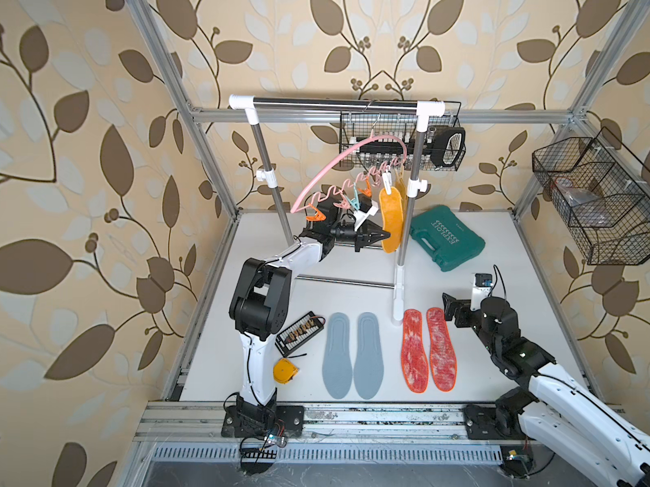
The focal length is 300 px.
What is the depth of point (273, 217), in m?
0.877
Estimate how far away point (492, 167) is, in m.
1.097
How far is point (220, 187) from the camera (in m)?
1.148
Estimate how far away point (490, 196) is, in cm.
119.9
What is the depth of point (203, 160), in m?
1.051
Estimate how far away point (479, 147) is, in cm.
103.5
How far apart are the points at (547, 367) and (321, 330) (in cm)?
58.7
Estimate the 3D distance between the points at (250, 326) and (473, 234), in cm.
84.6
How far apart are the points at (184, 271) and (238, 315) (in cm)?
51.3
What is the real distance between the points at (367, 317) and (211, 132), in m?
0.800
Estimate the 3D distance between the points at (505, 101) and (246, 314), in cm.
93.5
